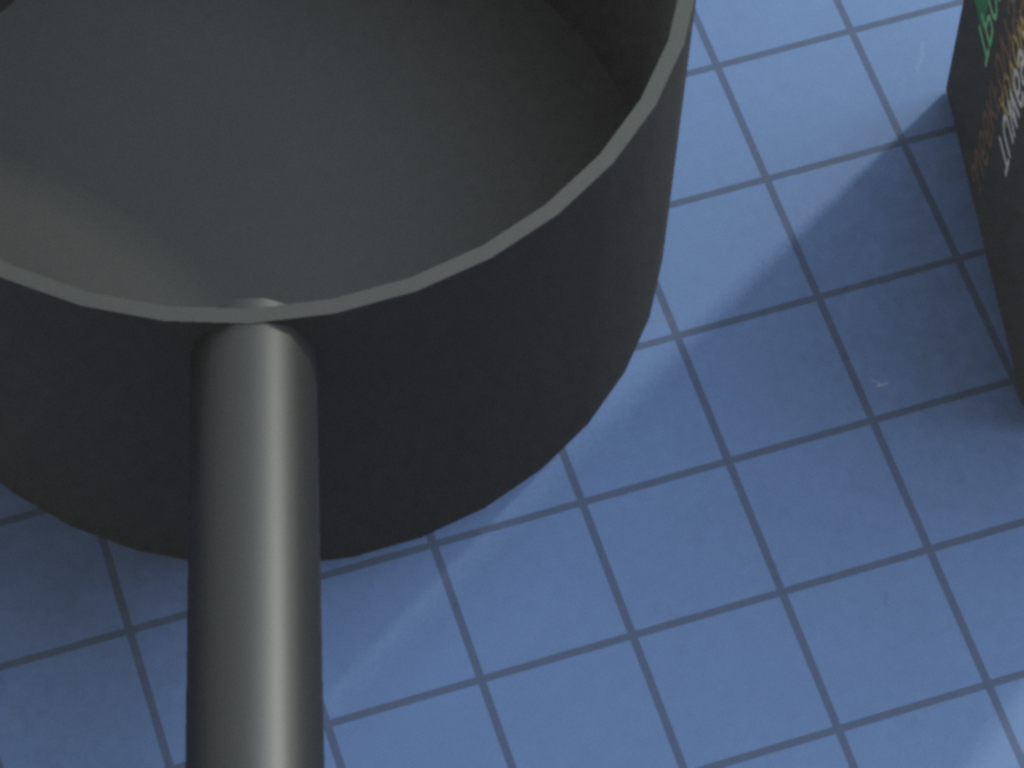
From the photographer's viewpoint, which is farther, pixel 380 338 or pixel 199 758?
pixel 380 338

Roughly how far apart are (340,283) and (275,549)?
15.2 cm

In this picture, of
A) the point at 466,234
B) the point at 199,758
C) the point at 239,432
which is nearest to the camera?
the point at 199,758

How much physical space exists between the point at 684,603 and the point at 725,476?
3.0 cm

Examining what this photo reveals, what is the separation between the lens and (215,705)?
52.2cm

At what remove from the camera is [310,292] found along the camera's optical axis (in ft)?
2.245

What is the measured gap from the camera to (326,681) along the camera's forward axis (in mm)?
643

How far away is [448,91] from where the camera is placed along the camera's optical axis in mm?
711

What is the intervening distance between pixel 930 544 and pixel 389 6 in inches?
6.70

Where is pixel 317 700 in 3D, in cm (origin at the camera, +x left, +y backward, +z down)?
(3.1, -52.9, 5.0)

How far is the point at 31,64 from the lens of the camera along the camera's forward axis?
0.714 m

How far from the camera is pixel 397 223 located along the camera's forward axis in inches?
27.29

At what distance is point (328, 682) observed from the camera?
2.110 feet

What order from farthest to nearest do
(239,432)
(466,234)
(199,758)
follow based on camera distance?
(466,234)
(239,432)
(199,758)

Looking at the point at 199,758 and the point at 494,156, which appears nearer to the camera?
the point at 199,758

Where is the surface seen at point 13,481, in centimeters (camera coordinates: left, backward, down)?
(9.9, -65.9, 1.9)

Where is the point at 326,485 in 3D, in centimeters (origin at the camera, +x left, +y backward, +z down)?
(3.5, -62.9, 1.9)

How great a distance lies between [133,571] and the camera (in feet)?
2.150

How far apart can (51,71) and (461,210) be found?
0.095 metres

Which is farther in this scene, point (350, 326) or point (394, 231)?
point (394, 231)

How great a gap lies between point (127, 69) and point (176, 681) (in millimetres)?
144

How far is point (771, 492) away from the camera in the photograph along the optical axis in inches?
26.19

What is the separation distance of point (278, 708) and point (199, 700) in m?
0.014
